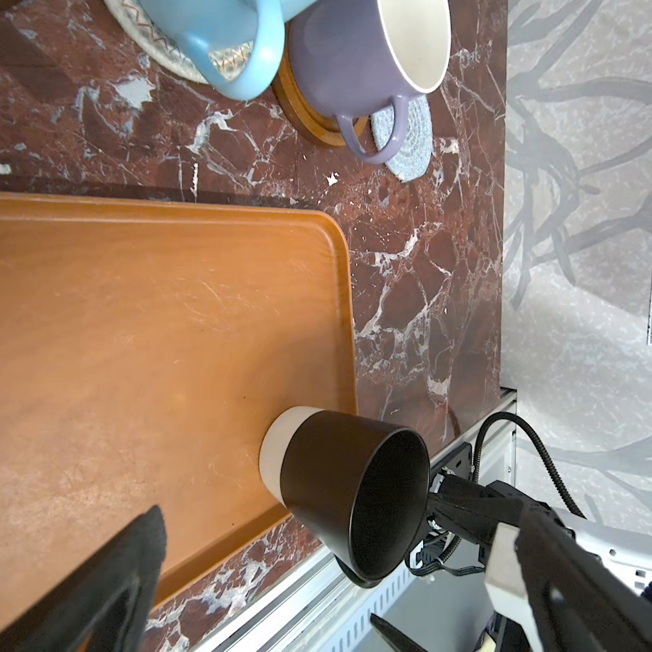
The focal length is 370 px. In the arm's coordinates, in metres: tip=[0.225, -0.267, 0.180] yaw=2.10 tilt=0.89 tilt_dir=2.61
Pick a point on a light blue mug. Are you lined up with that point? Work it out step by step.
Light blue mug: pixel (205, 25)
Where the gripper would land if lowered straight down: (116, 405)
Offset right in the image ≈ 0.034 m
Offset up in the image ≈ 0.184 m
Image right, in the arm's axes = (cos(yaw), sin(yaw)) = (cos(2.10), sin(2.10)) = (-0.505, 0.863)
Image up, in the arm's axes = (-sin(yaw), cos(yaw)) = (-0.863, -0.505)
Move = offset right × image right + offset up × image up = 0.034 × (-0.505, 0.863) + 0.184 × (-0.863, -0.505) = (-0.176, -0.064) m
New position = tip + move = (0.225, -0.267) + (-0.176, -0.064) = (0.049, -0.331) m
Length of the move = √((-0.176)² + (-0.064)²) = 0.187 m
Lined up (within 0.02 m)? 0.187 ≥ 0.02, so no
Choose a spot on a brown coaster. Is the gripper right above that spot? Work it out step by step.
Brown coaster: pixel (314, 125)
Where the gripper would land if lowered straight down: (116, 405)
Offset right in the image ≈ 0.141 m
Offset up in the image ≈ 0.182 m
Image right, in the arm's axes = (cos(yaw), sin(yaw)) = (cos(2.10), sin(2.10)) = (-0.505, 0.863)
Image up, in the arm's axes = (-sin(yaw), cos(yaw)) = (-0.863, -0.505)
Move = offset right × image right + offset up × image up = 0.141 × (-0.505, 0.863) + 0.182 × (-0.863, -0.505) = (-0.228, 0.030) m
New position = tip + move = (0.225, -0.267) + (-0.228, 0.030) = (-0.003, -0.237) m
Length of the move = √((-0.228)² + 0.030²) = 0.230 m
Lined up (within 0.02 m)? 0.230 ≥ 0.02, so no
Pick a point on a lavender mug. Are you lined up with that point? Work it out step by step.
Lavender mug: pixel (368, 52)
Where the gripper would land if lowered straight down: (116, 405)
Offset right in the image ≈ 0.123 m
Offset up in the image ≈ 0.198 m
Image right, in the arm's axes = (cos(yaw), sin(yaw)) = (cos(2.10), sin(2.10)) = (-0.505, 0.863)
Image up, in the arm's axes = (-sin(yaw), cos(yaw)) = (-0.863, -0.505)
Move = offset right × image right + offset up × image up = 0.123 × (-0.505, 0.863) + 0.198 × (-0.863, -0.505) = (-0.233, 0.006) m
New position = tip + move = (0.225, -0.267) + (-0.233, 0.006) = (-0.008, -0.261) m
Length of the move = √((-0.233)² + 0.006²) = 0.233 m
Lined up (within 0.02 m)? 0.233 ≥ 0.02, so no
